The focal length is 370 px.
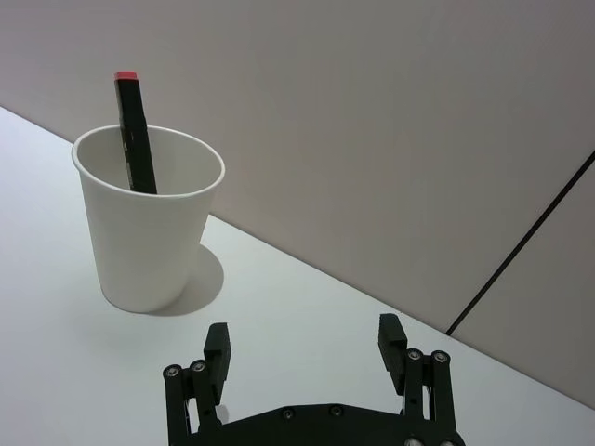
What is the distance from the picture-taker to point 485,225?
272mm

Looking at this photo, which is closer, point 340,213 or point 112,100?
point 340,213

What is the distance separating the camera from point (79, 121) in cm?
39.4

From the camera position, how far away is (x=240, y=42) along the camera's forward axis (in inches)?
11.37

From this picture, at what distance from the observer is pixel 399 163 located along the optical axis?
0.28 meters

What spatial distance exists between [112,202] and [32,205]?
0.18 meters

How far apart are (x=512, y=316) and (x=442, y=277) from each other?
63 millimetres

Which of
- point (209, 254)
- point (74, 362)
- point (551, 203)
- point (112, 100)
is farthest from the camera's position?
point (112, 100)

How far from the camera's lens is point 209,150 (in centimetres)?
25.2

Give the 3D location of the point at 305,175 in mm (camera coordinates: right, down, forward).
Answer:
(8, -42, 317)

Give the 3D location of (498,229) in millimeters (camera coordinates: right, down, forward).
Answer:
(151, 4, 270)

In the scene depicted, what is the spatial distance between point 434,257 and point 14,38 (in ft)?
1.54

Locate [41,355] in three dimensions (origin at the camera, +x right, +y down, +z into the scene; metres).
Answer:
(-0.158, 0.082, 0.225)

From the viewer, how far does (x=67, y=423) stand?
201mm

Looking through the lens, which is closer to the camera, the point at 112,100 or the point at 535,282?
the point at 535,282

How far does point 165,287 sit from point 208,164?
0.09 meters

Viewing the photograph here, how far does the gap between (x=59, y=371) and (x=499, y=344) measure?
1.088 feet

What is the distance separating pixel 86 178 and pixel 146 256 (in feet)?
0.19

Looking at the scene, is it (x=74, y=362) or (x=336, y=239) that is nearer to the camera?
(x=74, y=362)

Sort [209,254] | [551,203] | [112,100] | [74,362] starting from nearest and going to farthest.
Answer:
1. [74,362]
2. [551,203]
3. [209,254]
4. [112,100]

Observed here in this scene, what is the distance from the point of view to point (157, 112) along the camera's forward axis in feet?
1.15

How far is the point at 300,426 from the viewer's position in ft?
0.35

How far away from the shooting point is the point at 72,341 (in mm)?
237
